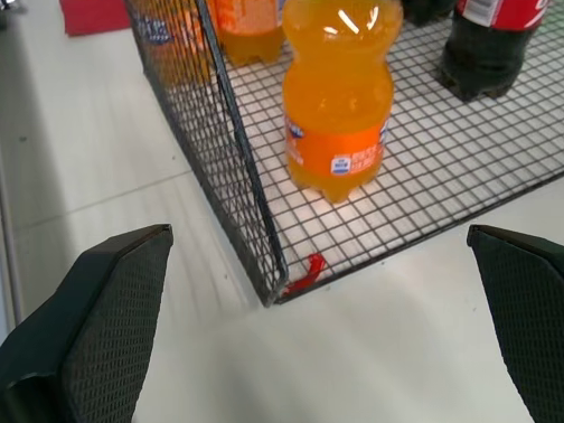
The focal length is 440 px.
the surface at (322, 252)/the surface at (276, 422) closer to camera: The surface at (276, 422).
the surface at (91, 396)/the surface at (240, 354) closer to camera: The surface at (91, 396).
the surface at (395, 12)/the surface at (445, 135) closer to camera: The surface at (395, 12).
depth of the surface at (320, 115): 0.23 m.
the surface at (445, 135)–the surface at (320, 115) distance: 0.14 m.
